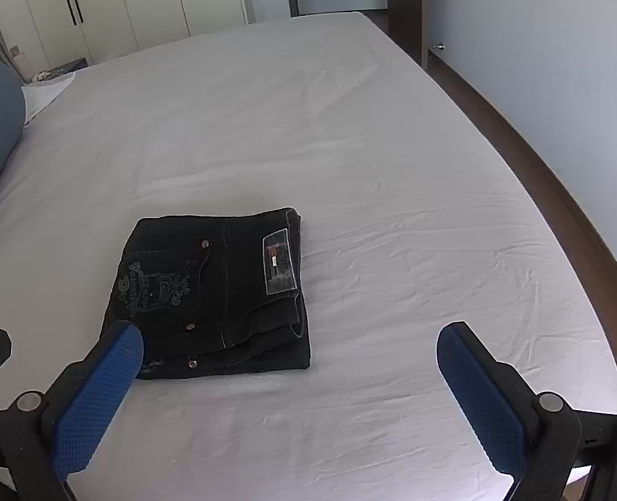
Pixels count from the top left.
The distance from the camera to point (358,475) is 35 cm.
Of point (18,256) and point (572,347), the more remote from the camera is point (18,256).
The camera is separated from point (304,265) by 56 cm.
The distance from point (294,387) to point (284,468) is 10 cm.
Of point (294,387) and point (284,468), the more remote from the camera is point (294,387).
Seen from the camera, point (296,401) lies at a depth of 41 cm.
